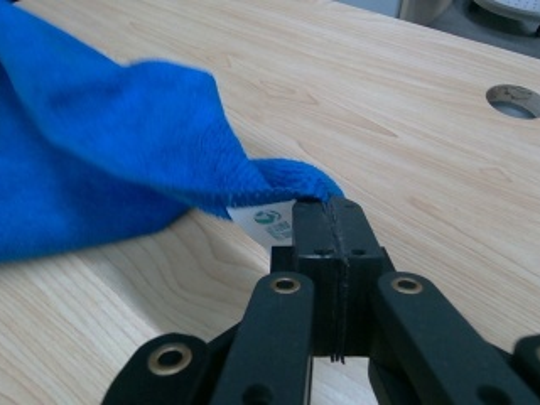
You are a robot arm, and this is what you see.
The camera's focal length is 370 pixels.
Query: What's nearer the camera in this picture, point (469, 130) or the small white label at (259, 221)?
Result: Between point (469, 130) and the small white label at (259, 221), the one more in the foreground is the small white label at (259, 221).
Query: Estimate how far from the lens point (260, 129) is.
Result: Point (260, 129) appears at a camera distance of 288 millimeters.
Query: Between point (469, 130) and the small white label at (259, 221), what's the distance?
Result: A straight line from point (469, 130) to the small white label at (259, 221) would be 221 millimeters long.
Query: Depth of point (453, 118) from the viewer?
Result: From the viewpoint of this photo, point (453, 118) is 285 millimeters away.
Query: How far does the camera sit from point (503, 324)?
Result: The distance from the camera to point (503, 324) is 179 millimeters.
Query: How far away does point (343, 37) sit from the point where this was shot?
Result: Point (343, 37) is at a depth of 379 millimeters.
